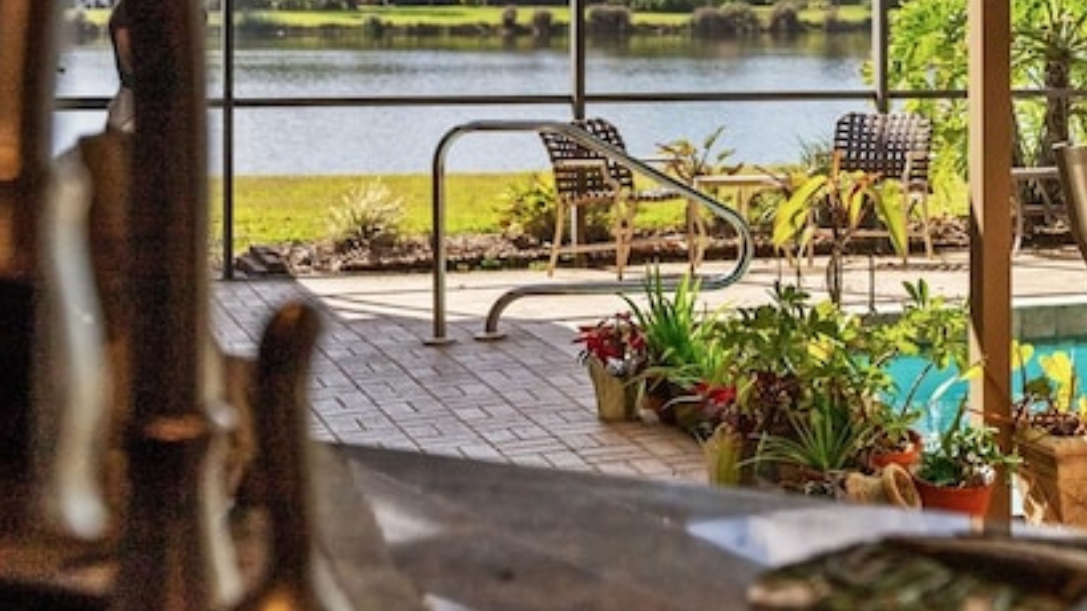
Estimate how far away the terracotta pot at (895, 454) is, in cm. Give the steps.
Edge pixels: (873, 452), (923, 451)
Physical size ≈ 11.0 cm
Apparent size = √((923 − 873)² + (452 − 451)²) = 50 px
Focal length ≈ 1730 px
Depth = focal length × physical size / apparent size = 1730 × 11.0 / 50 = 380.6 cm
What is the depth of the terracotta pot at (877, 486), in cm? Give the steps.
Edge pixels: (841, 484), (917, 488)
Physical size ≈ 16.1 cm
Apparent size = √((917 − 841)² + (488 − 484)²) = 76 px
Depth = focal length × physical size / apparent size = 1730 × 16.1 / 76 = 366.5 cm
